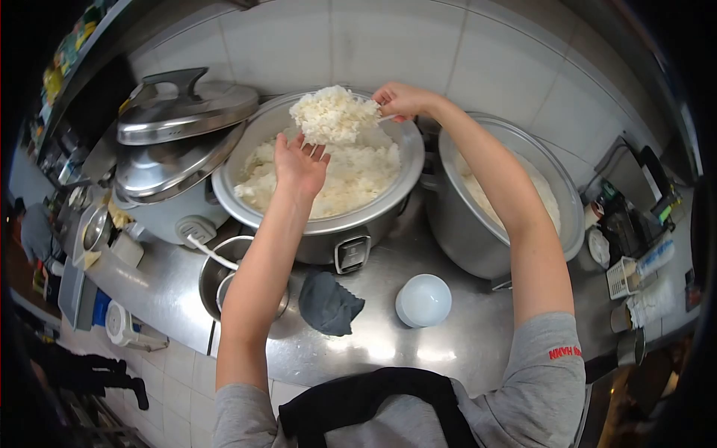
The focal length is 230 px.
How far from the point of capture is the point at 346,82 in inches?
19.78

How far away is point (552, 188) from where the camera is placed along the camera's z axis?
0.468 m

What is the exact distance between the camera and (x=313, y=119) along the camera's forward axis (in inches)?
11.03

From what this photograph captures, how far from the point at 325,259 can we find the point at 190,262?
0.426m

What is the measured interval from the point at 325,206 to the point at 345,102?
0.166 m

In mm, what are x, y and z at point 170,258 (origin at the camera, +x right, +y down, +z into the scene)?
(-601, 83, 545)

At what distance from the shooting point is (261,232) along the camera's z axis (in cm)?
26.5

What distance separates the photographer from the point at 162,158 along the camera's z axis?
1.224ft

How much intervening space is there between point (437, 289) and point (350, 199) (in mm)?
255

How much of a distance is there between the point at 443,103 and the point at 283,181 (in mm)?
236

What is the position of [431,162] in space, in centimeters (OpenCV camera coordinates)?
(15.4, -14.9, 45.4)

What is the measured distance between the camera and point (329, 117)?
0.907ft

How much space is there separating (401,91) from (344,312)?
1.426ft

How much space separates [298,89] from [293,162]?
1.366ft

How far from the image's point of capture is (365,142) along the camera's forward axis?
55.2cm

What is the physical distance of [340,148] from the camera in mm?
521

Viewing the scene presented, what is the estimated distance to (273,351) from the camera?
0.456 meters

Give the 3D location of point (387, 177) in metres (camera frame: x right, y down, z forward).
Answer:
(0.056, -0.108, 0.439)
